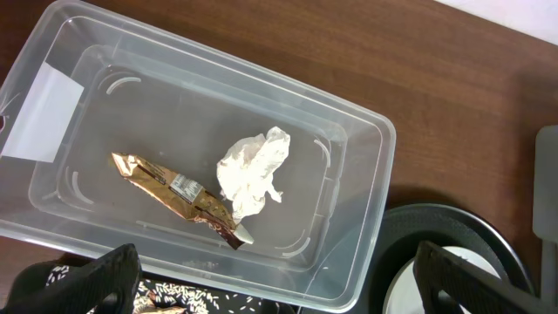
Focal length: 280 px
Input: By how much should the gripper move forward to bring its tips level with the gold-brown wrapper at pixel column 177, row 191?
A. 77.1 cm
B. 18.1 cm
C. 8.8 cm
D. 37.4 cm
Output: B
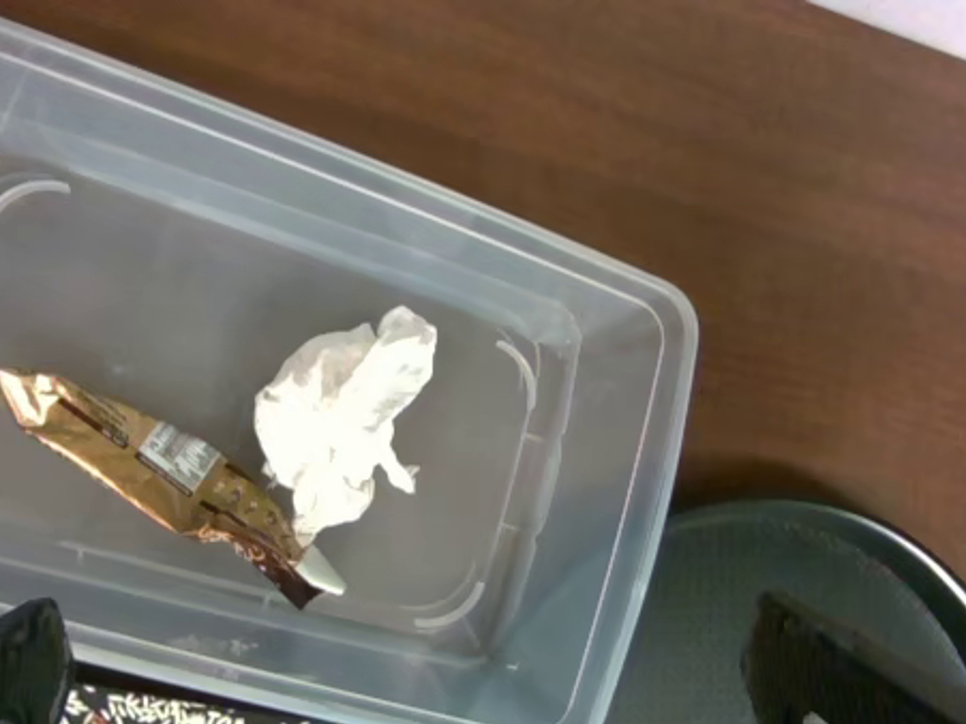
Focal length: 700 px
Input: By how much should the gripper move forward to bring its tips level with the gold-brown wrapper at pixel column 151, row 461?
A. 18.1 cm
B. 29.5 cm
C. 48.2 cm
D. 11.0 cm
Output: A
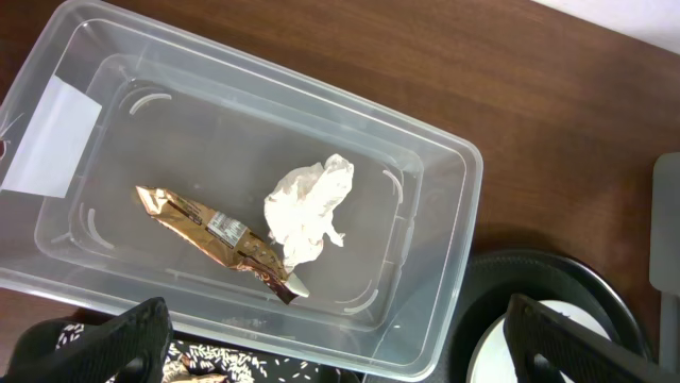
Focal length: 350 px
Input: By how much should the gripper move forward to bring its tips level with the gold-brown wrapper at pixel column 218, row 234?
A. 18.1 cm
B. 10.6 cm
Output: A
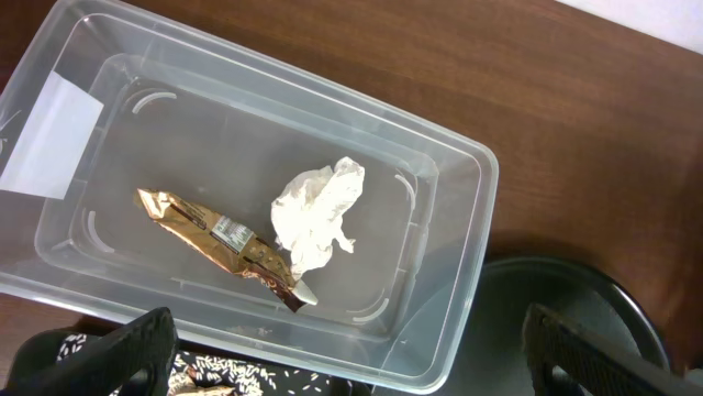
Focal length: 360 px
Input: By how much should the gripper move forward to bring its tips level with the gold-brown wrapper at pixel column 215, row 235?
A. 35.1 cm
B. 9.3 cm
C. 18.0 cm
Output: C
